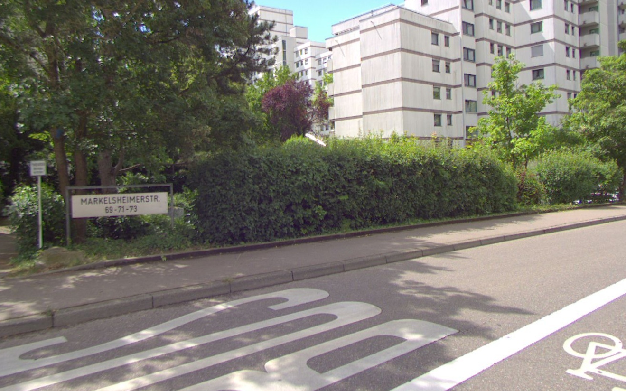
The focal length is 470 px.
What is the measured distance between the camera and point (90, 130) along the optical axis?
29.3ft

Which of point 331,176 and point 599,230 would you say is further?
point 599,230

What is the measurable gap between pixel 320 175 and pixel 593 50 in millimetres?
65713

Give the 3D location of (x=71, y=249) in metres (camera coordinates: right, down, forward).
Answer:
(-3.84, 0.82, 7.38)

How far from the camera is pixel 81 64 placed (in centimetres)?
824

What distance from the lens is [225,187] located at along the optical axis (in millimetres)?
8167

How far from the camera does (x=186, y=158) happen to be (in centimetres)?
1120

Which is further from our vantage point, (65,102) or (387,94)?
(387,94)

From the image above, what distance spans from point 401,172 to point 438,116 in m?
40.8

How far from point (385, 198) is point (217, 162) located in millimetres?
4638

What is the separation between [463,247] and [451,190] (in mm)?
3703

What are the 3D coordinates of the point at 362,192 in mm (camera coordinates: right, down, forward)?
(1101, -77, 10591)

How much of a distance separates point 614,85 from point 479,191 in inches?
553

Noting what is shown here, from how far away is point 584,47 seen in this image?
6224 cm

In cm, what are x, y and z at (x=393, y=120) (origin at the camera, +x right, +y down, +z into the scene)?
(790, -714, 4635)

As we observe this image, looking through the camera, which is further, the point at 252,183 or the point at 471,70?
the point at 471,70

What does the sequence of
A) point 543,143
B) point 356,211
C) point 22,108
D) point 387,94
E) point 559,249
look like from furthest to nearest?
point 387,94 > point 543,143 > point 356,211 > point 559,249 > point 22,108

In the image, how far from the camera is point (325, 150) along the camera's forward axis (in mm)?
10366

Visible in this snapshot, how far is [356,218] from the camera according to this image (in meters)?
10.7

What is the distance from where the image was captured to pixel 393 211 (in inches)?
452

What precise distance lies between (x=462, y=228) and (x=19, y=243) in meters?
9.25

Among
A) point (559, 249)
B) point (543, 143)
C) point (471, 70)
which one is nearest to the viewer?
point (559, 249)

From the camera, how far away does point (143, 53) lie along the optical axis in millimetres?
7794
